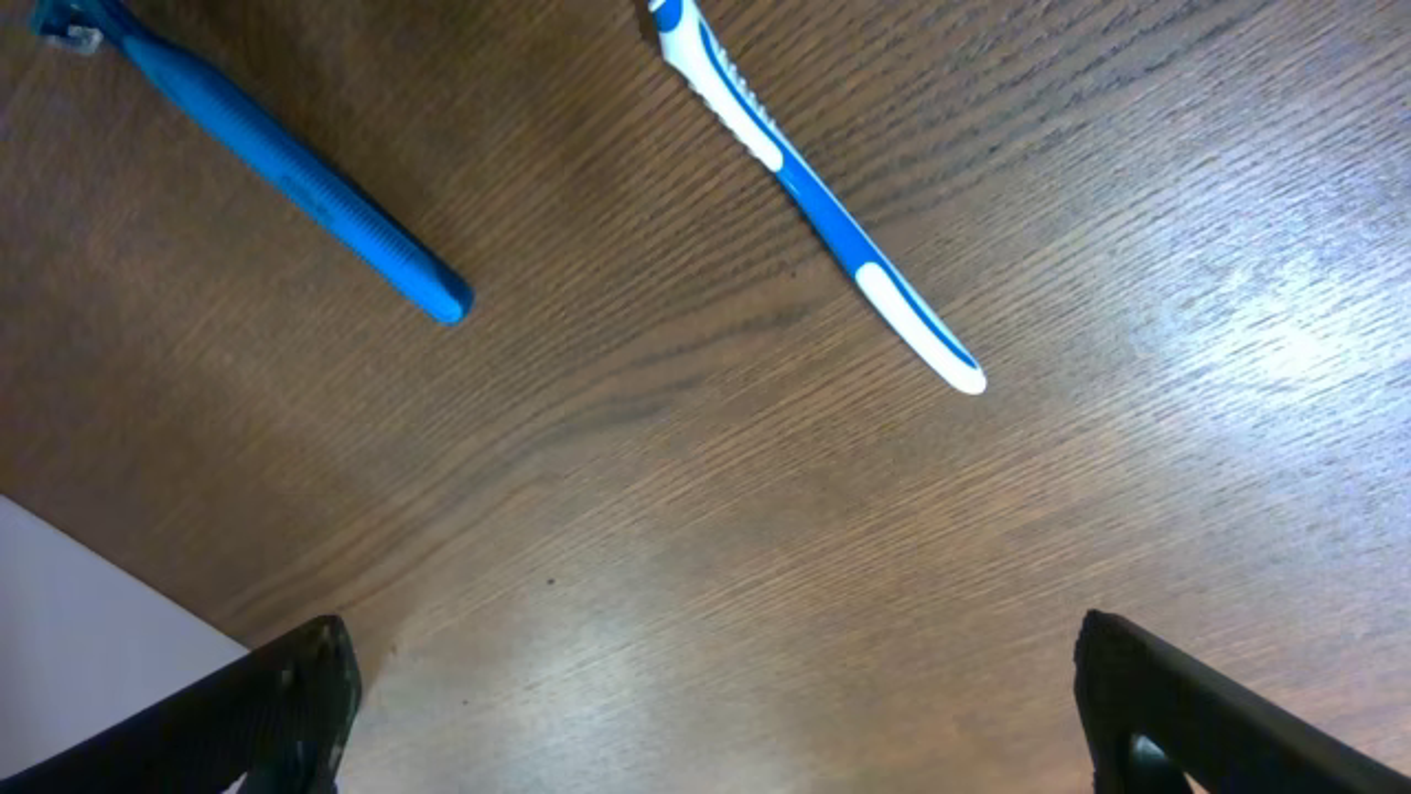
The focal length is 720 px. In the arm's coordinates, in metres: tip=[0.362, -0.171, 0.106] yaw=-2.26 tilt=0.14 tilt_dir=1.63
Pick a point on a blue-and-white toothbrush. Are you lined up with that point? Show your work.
Blue-and-white toothbrush: at (693, 51)
Spot straight below the gripper: (744, 312)
Offset right in the picture: about -0.012 m
Offset up in the picture: about 0.065 m
Picture right, in the arm's axes = (cos(yaw), sin(yaw)) = (cos(-2.26), sin(-2.26)) = (-0.636, -0.772)
Picture up, in the arm's axes = (-sin(yaw), cos(yaw)) = (0.772, -0.636)
Move = offset right * picture right + offset up * picture up = -0.012 * (-0.636, -0.772) + 0.065 * (0.772, -0.636) = (0.058, -0.032) m
New position = tip + move = (0.362, -0.171) + (0.058, -0.032) = (0.420, -0.203) m
Distance to move = sqrt(0.058^2 + (-0.032)^2) = 0.066 m
Lined up (within 0.02 m)? 0.066 >= 0.02, so no
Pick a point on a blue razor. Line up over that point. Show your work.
Blue razor: at (424, 279)
Spot straight below the gripper: (744, 312)
Offset right in the picture: about -0.084 m
Offset up in the picture: about 0.010 m
Picture right, in the arm's axes = (cos(yaw), sin(yaw)) = (cos(-2.26), sin(-2.26)) = (-0.636, -0.772)
Picture up, in the arm's axes = (-sin(yaw), cos(yaw)) = (0.772, -0.636)
Move = offset right * picture right + offset up * picture up = -0.084 * (-0.636, -0.772) + 0.010 * (0.772, -0.636) = (0.061, 0.058) m
New position = tip + move = (0.362, -0.171) + (0.061, 0.058) = (0.423, -0.113) m
Distance to move = sqrt(0.061^2 + 0.058^2) = 0.084 m
Lined up already (within 0.02 m)? 0.084 >= 0.02, so no
